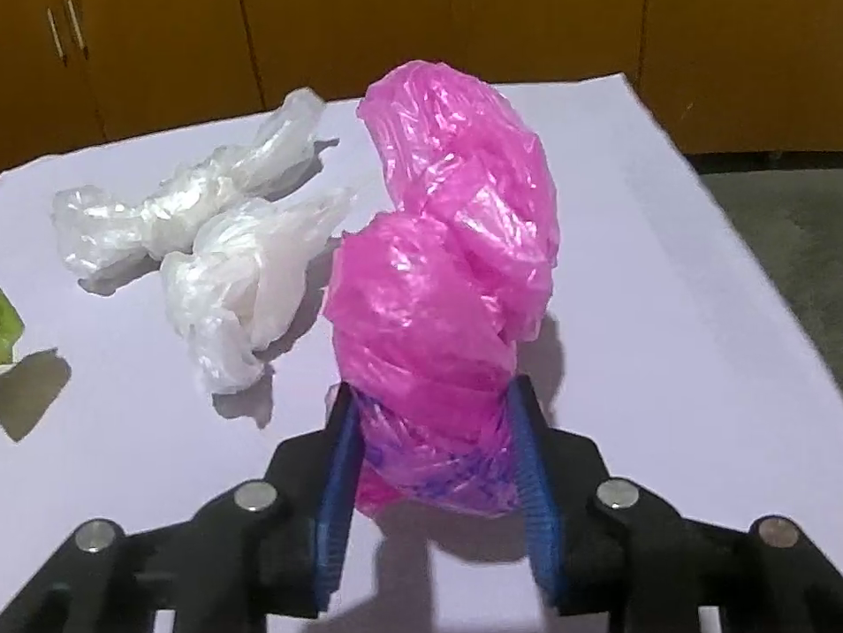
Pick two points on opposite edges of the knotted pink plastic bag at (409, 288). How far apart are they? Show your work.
Physical span ~ 4.9 cm
Edges: (332, 276), (544, 310)
Apparent span = sqrt((544 - 332)**2 + (310 - 276)**2) = 215 px
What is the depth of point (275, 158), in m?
0.301
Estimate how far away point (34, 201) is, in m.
0.347
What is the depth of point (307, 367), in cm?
21.3
